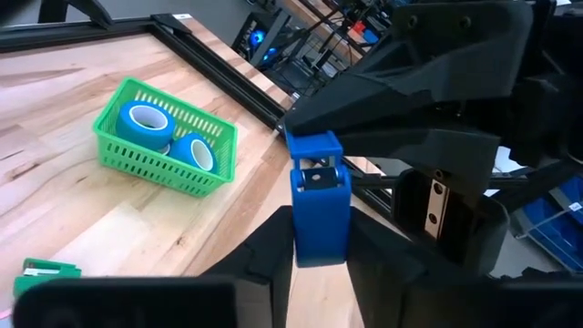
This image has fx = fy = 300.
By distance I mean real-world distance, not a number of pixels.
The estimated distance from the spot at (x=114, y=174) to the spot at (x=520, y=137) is 36 cm.
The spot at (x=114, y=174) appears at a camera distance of 33 cm.
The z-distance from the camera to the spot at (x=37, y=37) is 38 cm.
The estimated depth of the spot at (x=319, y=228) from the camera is 9 cm.
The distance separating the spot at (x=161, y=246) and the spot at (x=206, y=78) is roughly 37 cm.
